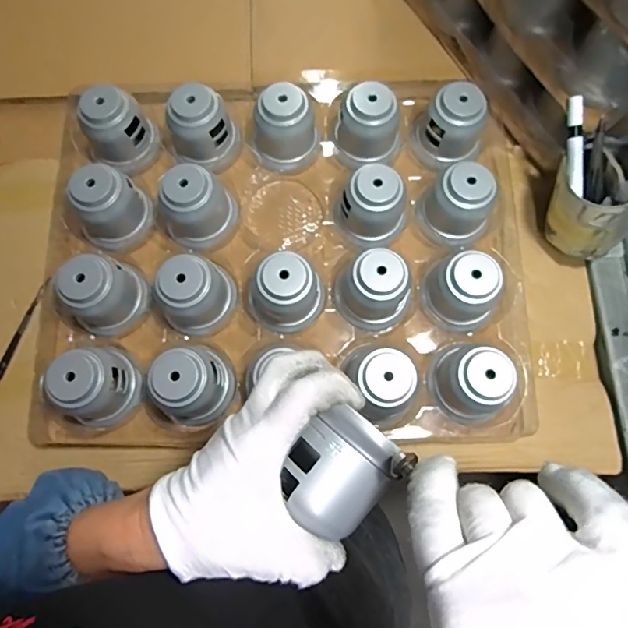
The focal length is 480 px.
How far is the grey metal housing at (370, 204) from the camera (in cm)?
57.2
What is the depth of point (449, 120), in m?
0.558
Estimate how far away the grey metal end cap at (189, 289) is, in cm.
54.3
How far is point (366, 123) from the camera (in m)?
0.553
